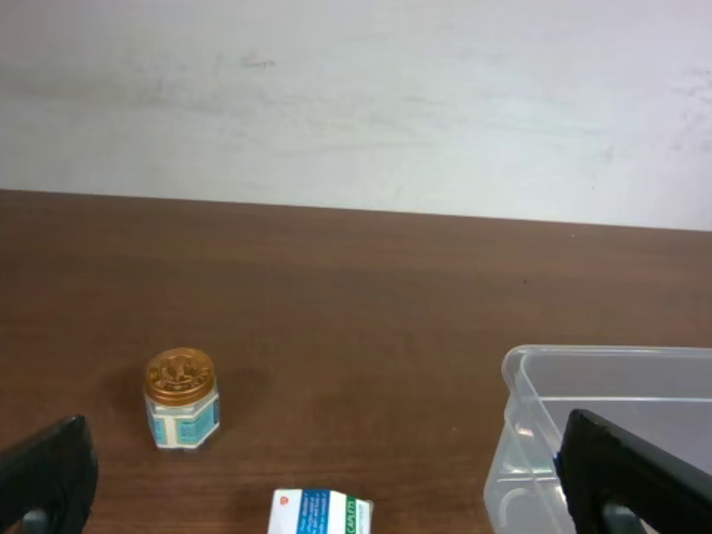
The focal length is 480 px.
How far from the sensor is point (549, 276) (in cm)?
54.3

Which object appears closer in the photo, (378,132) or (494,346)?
(494,346)

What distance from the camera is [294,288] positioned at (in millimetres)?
458

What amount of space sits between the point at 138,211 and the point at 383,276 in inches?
11.94

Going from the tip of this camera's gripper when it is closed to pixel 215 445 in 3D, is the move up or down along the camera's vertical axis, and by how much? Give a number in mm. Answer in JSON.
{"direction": "down", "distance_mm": 76}

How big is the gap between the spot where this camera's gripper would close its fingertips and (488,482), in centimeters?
22.3

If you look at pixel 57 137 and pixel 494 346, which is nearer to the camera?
pixel 494 346

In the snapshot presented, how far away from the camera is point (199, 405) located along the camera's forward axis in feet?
0.884

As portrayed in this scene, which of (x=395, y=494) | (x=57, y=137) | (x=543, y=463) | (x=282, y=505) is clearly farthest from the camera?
(x=57, y=137)

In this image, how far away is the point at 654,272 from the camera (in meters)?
0.583

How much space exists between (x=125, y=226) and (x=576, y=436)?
20.89 inches

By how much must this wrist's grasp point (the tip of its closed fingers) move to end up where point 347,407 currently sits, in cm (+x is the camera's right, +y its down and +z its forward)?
(-0.1, 6.4, 24.0)

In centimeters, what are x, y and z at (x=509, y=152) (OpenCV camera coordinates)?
(19.7, -14.8, 62.9)

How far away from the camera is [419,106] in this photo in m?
0.588

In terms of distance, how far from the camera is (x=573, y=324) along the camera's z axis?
464 mm

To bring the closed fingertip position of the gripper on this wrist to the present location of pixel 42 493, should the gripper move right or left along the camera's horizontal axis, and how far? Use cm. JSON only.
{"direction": "left", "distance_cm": 4.6}

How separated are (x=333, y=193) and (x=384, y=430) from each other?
1.229 feet

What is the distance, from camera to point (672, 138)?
0.644 m

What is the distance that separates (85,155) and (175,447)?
0.441m

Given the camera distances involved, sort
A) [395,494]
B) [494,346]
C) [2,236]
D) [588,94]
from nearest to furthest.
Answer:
[395,494], [494,346], [2,236], [588,94]

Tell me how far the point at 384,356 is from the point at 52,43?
0.491 metres

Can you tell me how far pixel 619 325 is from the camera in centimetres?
47.1

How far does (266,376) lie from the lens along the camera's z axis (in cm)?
35.1

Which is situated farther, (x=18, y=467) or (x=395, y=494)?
(x=395, y=494)

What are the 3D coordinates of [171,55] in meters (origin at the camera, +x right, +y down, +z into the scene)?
(-0.208, -0.237, 0.529)

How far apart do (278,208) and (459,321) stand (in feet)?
0.932

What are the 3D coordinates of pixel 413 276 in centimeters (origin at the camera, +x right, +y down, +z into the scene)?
(5.9, 1.0, 50.6)
